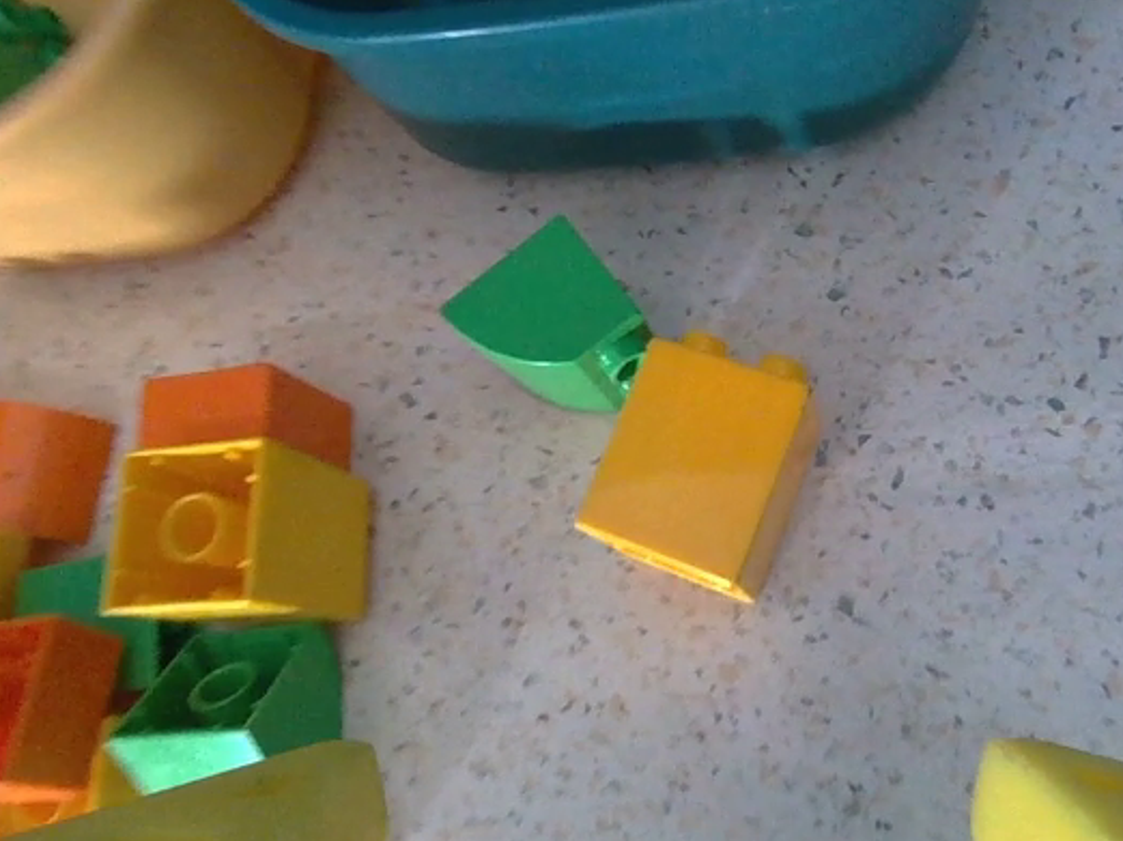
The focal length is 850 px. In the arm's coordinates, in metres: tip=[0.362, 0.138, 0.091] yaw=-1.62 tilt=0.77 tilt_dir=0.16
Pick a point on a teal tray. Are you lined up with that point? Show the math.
Teal tray: at (618, 54)
Where the gripper would land, going straight down: (755, 753)
Error right in the image ≈ -0.013 m
Error up in the image ≈ 0.120 m
Image right, in the arm's axes = (cos(yaw), sin(yaw)) = (cos(-1.62), sin(-1.62)) = (-0.049, -0.999)
Image up, in the arm's axes = (-sin(yaw), cos(yaw)) = (0.999, -0.049)
Move = error right · image right + error up · image up = -0.013 · (-0.049, -0.999) + 0.120 · (0.999, -0.049) = (0.121, 0.007) m
New position = tip + move = (0.362, 0.138) + (0.121, 0.007) = (0.483, 0.145) m
Distance to move = √(0.121² + 0.007²) = 0.121 m
Lined up (within 0.02 m)? 0.121 ≥ 0.02, so no
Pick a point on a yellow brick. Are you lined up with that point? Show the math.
Yellow brick: at (693, 463)
Where the gripper would land, going straight down: (755, 753)
Error right in the image ≈ -0.005 m
Error up in the image ≈ 0.050 m
Image right, in the arm's axes = (cos(yaw), sin(yaw)) = (cos(-1.62), sin(-1.62)) = (-0.049, -0.999)
Image up, in the arm's axes = (-sin(yaw), cos(yaw)) = (0.999, -0.049)
Move = error right · image right + error up · image up = -0.005 · (-0.049, -0.999) + 0.050 · (0.999, -0.049) = (0.050, 0.003) m
New position = tip + move = (0.362, 0.138) + (0.050, 0.003) = (0.412, 0.141) m
Distance to move = √(0.050² + 0.003²) = 0.050 m
Lined up (within 0.02 m)? 0.050 ≥ 0.02, so no
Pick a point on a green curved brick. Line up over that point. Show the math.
Green curved brick: at (536, 308)
Where the gripper would land, going straight down: (755, 753)
Error right in the image ≈ -0.035 m
Error up in the image ≈ 0.083 m
Image right, in the arm's axes = (cos(yaw), sin(yaw)) = (cos(-1.62), sin(-1.62)) = (-0.049, -0.999)
Image up, in the arm's axes = (-sin(yaw), cos(yaw)) = (0.999, -0.049)
Move = error right · image right + error up · image up = -0.035 · (-0.049, -0.999) + 0.083 · (0.999, -0.049) = (0.085, 0.031) m
New position = tip + move = (0.362, 0.138) + (0.085, 0.031) = (0.447, 0.169) m
Distance to move = √(0.085² + 0.031²) = 0.090 m
Lined up before moving (within 0.02 m)? 0.090 ≥ 0.02, so no
